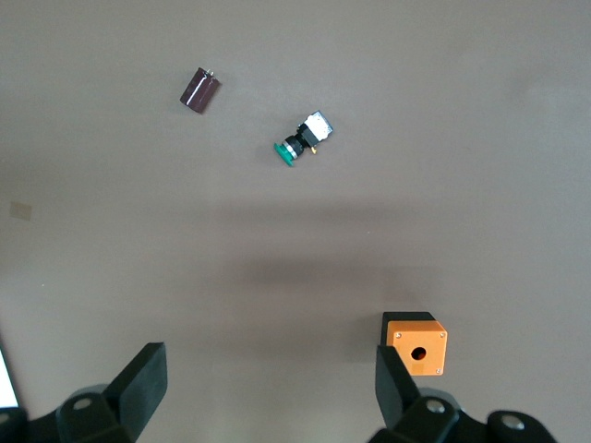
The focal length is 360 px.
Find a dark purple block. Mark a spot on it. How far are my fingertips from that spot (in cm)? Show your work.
Where the fingertips would meet: at (274, 352), depth ≈ 16.4 cm
Dark purple block: at (200, 89), depth ≈ 46.6 cm
Forward = object depth - fingertip depth = 46.6 - 16.4 = 30.2 cm
Right of the fingertips ≈ -11.6 cm
Down from the fingertips ≈ -23.4 cm
Distance = √(forward² + right² + down²) = √(30.2² + (-11.6)² + (-23.4)²) = 39.9 cm
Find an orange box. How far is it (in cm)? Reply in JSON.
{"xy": [416, 343], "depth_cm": 50.9}
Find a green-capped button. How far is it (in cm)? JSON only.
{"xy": [301, 144], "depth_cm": 48.7}
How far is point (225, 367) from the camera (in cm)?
57.8
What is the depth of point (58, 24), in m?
0.466
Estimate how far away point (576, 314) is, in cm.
57.1
